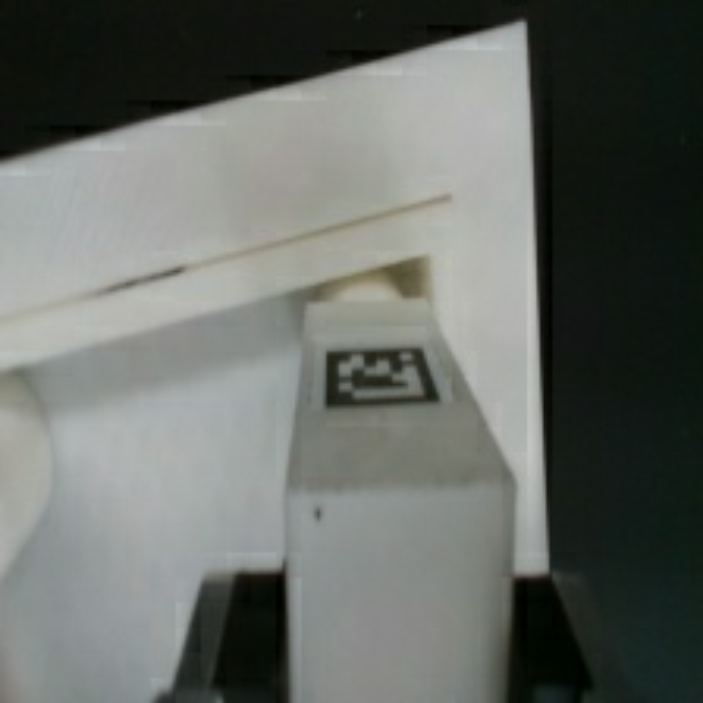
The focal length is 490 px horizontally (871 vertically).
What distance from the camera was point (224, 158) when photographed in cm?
12.1

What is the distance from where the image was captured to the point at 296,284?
0.127 metres

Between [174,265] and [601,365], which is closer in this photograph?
[174,265]

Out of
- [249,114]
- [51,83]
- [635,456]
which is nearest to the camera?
[249,114]

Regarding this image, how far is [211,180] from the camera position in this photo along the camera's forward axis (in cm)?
12.2

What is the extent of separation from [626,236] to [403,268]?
0.076 m

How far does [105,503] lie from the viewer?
0.528 ft

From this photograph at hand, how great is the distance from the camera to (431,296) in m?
0.129

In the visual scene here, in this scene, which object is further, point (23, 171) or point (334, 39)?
point (334, 39)

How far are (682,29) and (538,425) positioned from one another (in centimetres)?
8.3

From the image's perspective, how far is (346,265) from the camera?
12.7 centimetres

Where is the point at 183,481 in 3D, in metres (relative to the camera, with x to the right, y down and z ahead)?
(-0.056, 0.025, 0.161)

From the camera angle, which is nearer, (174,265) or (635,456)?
(174,265)

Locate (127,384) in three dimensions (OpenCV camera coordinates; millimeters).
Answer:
(-72, 7, 156)

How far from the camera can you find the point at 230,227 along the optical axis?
12.4cm

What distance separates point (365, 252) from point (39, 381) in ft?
0.348

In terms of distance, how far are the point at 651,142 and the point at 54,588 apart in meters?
0.207

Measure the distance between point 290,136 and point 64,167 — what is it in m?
0.055

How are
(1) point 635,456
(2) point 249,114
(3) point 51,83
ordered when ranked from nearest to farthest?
1. (2) point 249,114
2. (3) point 51,83
3. (1) point 635,456

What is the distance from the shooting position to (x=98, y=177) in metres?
0.121

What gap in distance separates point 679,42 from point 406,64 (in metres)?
0.091

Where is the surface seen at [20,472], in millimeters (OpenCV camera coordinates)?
(-97, 20, 143)

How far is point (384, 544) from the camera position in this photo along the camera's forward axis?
60mm
